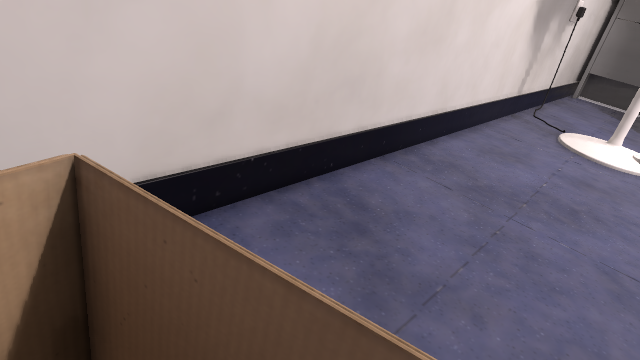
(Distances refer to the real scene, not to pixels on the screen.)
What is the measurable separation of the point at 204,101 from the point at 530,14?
1.227 meters

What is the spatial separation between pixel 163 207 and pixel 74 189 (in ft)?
0.273

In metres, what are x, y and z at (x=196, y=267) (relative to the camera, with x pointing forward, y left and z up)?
(0.226, 0.068, -0.048)

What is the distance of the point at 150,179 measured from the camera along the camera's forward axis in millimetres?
551

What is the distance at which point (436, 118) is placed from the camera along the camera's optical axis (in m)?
1.139

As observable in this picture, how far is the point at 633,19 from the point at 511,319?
2.274 m

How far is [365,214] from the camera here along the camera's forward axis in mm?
740

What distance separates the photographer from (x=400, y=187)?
867 mm

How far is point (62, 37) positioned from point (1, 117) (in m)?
0.097

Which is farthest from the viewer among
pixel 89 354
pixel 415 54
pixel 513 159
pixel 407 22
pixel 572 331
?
pixel 513 159

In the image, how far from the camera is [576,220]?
2.935 ft

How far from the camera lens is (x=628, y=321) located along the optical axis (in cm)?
61.4

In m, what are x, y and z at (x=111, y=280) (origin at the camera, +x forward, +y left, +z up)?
(0.280, 0.142, -0.069)

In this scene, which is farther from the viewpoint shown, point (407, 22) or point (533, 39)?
point (533, 39)

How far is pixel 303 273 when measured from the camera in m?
0.566

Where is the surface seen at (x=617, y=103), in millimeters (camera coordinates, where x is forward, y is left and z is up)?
(2270, -1650, 424)

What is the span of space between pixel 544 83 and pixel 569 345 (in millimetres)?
1636

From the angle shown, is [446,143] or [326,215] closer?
[326,215]

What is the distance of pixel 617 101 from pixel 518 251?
208.7 cm

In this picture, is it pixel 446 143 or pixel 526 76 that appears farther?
pixel 526 76

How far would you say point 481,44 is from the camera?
1.158 m

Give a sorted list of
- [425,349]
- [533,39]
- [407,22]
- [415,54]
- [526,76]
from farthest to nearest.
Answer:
[526,76] → [533,39] → [415,54] → [407,22] → [425,349]

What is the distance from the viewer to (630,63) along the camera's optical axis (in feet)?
7.034
